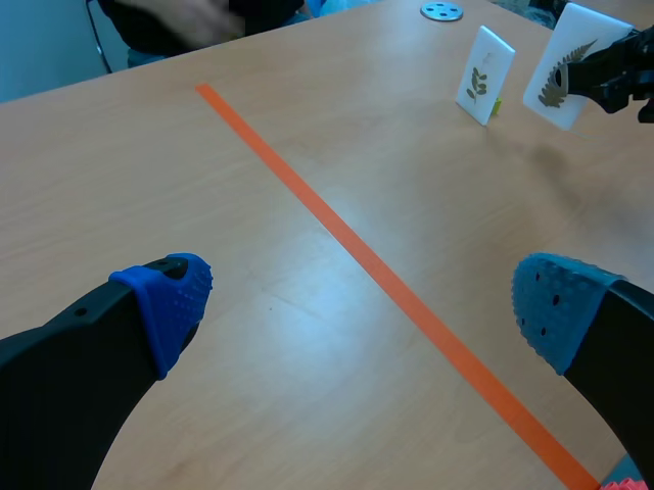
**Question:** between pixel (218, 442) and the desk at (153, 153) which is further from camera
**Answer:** The desk at (153, 153).

